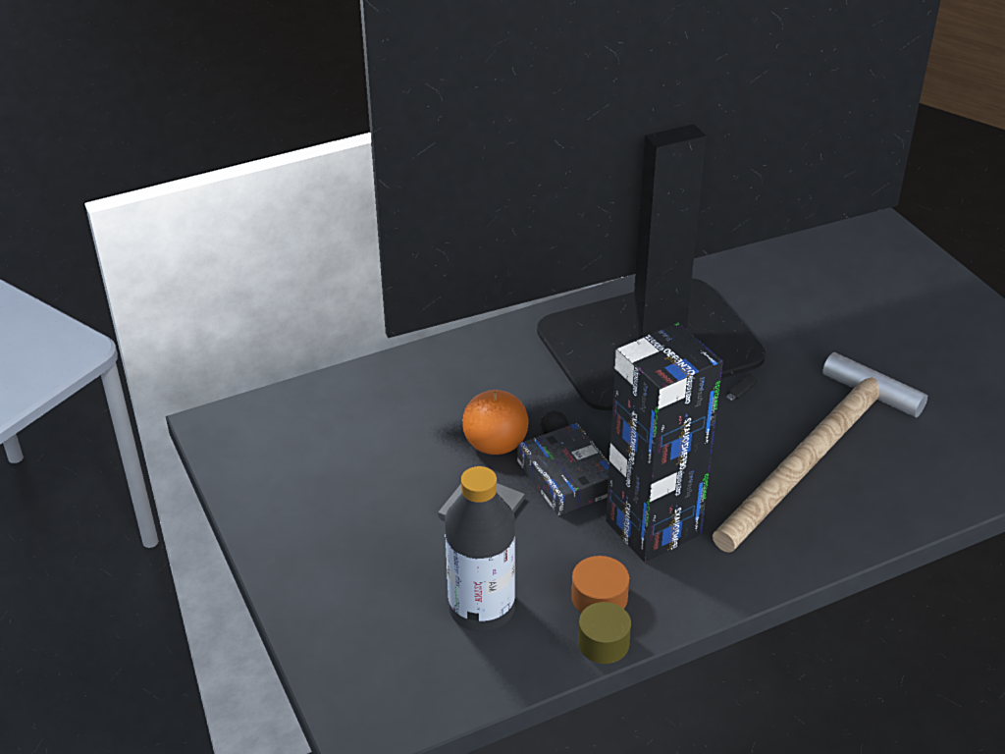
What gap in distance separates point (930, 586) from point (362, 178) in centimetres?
140.6

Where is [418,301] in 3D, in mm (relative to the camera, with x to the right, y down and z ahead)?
(-84, -75, 1419)

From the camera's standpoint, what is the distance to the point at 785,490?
139.4 cm

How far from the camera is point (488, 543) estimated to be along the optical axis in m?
1.21

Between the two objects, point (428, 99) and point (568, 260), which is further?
point (568, 260)

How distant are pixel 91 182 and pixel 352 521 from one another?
2400mm

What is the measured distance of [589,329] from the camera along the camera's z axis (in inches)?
62.99

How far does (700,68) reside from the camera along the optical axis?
4.522 feet

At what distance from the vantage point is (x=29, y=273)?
324.4cm

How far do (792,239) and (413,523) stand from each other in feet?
2.14

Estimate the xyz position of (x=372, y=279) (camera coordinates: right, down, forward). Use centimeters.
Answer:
(-16.0, -12.0, 174.3)

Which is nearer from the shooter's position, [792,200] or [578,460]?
[578,460]

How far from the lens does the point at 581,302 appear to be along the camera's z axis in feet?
5.42

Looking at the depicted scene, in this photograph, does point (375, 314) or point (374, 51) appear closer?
point (374, 51)

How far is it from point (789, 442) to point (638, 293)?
0.22 m

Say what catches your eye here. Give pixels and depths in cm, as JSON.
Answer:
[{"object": "ball", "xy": [553, 421], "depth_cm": 145.9}]

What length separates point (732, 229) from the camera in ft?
5.02

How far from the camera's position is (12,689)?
7.741 feet
